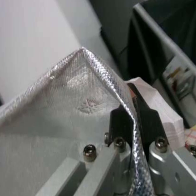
What's farther from the viewpoint: pixel (24, 72) or pixel (133, 26)? Reply in plain English.
=> Pixel (24, 72), I'd say.
Give me the range from the camera to pixel (28, 28). Answer in millimetres. A rough figure will do. Reply in plain English.
=> I'd estimate 1116 mm.
closer one? pixel (105, 12) / pixel (85, 30)
Reply in plain English.
=> Looks like pixel (105, 12).
Compute the depth of pixel (47, 47) in camera coordinates. Answer in millimetres. A rough figure will do. Reply in plain English.
=> It's roughly 1056 mm from the lens.
Can you tell how far pixel (189, 54) is from the camera? Answer in millimetres. A rough figure will do. Reply in plain English.
=> Looks like 1025 mm.
